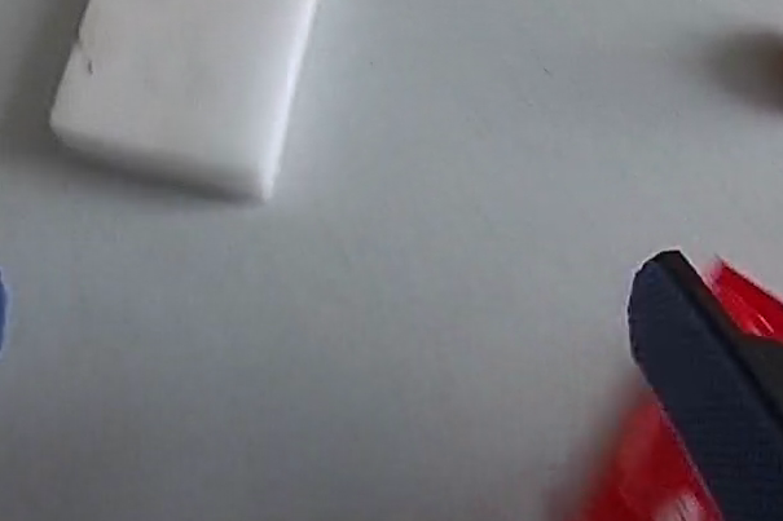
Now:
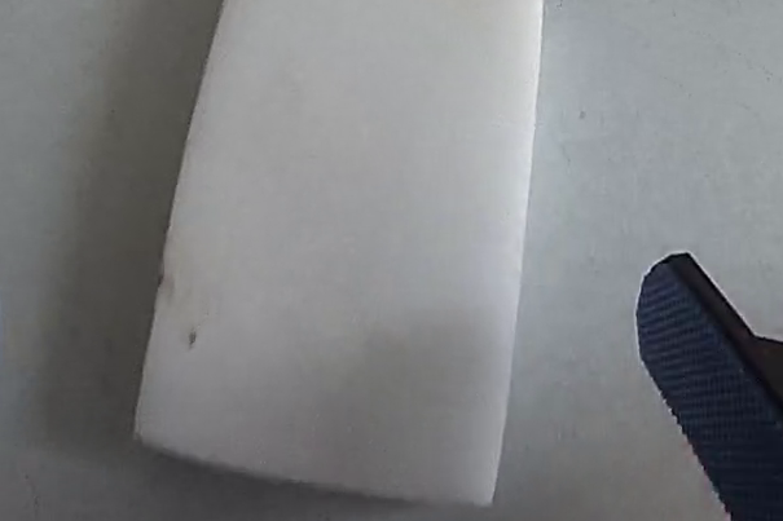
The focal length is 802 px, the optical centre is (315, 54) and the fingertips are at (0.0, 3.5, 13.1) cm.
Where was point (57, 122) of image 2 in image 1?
out of view
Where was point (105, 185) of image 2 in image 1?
[54, 20]
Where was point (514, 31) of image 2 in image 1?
out of view
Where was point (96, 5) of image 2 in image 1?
out of view
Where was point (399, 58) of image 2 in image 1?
out of view
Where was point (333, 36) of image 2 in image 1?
out of view
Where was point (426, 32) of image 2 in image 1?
out of view
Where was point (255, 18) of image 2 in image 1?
out of view
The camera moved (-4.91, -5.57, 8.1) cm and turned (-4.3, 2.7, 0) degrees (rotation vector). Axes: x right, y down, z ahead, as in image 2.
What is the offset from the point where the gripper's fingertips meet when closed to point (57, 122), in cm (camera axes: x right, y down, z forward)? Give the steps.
Same point in image 1: out of view, so can't triangulate
Depth by eye ~ 15.7 cm
Right of the camera ~ -5.2 cm
Down from the camera ~ 1.4 cm
Offset = (right, down, depth) - fingertips = (-5.2, 1.4, 15.7) - (0.0, 3.5, 13.1) = (-5.2, -2.1, 2.6) cm
Would the fingertips close on that exact spot? no
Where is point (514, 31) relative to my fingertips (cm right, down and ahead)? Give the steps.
Same point in image 1: out of view, so can't triangulate
Depth by eye ~ 14.7 cm
Right of the camera = (x - centre x) * depth / focal length = (514 - 315) * 14.7 / 802 = 3.6 cm
Down from the camera = (y - centre y) * depth / focal length = (31 - 54) * 14.7 / 802 = -0.4 cm
Offset = (right, down, depth) - fingertips = (3.6, -0.4, 14.7) - (0.0, 3.5, 13.1) = (3.6, -3.9, 1.6) cm
Would the fingertips close on that exact spot? no
